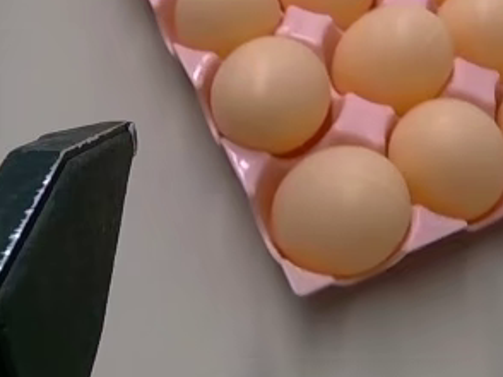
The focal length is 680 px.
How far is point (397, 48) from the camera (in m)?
0.239
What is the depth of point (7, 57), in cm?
28.5
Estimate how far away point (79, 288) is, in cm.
7.5
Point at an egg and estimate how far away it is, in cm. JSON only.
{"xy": [341, 209], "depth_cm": 19.9}
